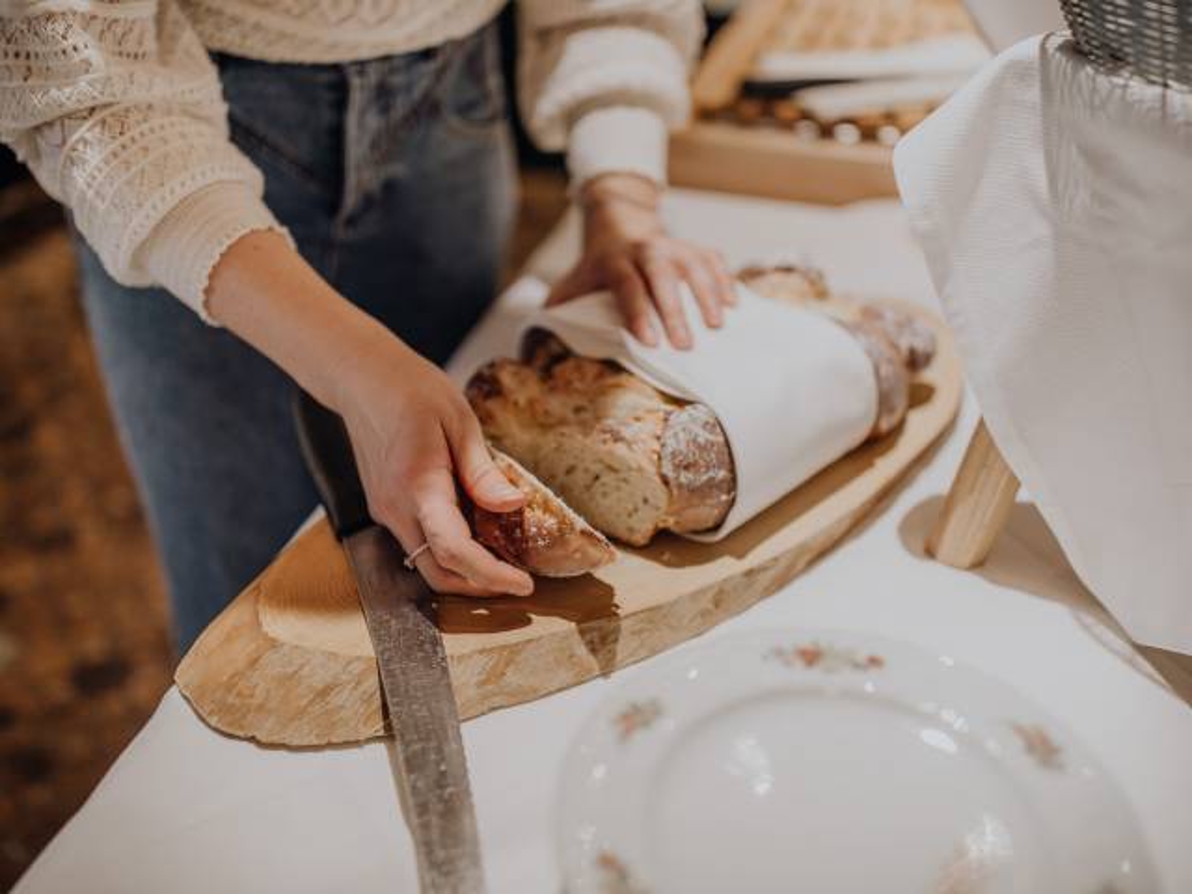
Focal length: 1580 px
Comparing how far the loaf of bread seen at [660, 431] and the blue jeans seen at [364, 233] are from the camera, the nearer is the loaf of bread.
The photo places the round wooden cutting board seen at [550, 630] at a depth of 91.7cm.
